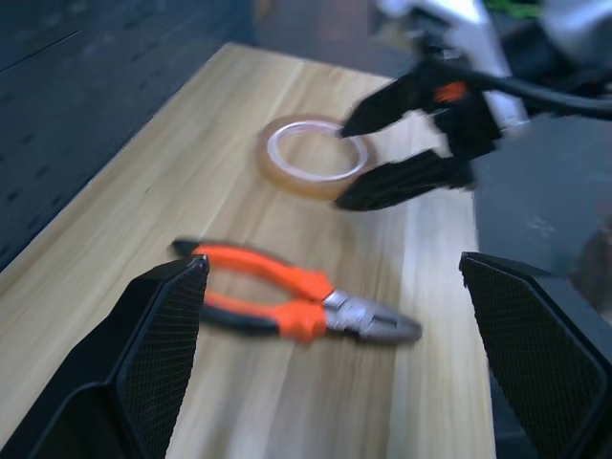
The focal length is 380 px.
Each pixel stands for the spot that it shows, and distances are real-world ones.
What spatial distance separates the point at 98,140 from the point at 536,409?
1.040 ft

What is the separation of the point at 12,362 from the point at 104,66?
0.21m

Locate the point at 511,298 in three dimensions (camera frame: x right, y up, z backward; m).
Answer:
(0.044, -0.015, -0.080)

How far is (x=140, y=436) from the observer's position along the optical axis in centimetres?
6.2

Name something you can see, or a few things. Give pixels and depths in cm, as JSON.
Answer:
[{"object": "pliers", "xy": [291, 305], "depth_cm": 21.2}]

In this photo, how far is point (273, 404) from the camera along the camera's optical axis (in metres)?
0.19

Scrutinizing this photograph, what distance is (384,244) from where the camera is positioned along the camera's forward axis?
0.27 metres

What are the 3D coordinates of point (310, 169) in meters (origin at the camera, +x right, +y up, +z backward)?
(0.004, 0.050, -0.309)

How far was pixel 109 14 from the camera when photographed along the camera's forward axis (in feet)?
0.89

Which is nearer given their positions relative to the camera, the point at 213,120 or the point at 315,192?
the point at 315,192

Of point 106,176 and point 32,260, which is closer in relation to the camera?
point 32,260

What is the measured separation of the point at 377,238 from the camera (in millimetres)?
269

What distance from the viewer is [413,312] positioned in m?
0.23

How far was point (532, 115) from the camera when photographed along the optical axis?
7.62 inches

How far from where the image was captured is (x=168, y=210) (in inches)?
10.55

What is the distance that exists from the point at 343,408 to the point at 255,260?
96 millimetres

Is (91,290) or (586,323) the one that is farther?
(91,290)
